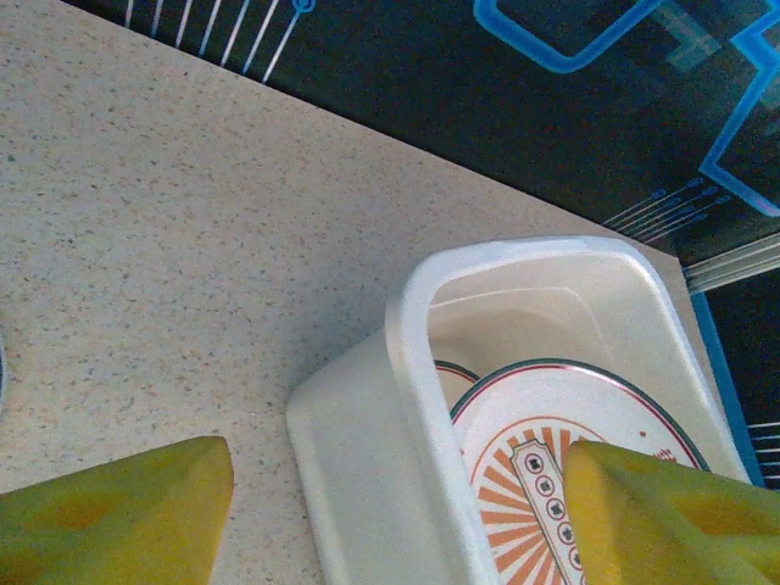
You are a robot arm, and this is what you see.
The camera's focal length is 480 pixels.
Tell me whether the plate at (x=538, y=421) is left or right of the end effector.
Right.

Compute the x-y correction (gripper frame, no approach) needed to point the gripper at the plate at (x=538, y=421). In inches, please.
Right: 3.3 inches / down: 4.8 inches.

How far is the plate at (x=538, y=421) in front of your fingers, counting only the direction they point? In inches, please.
About 5.8 inches.

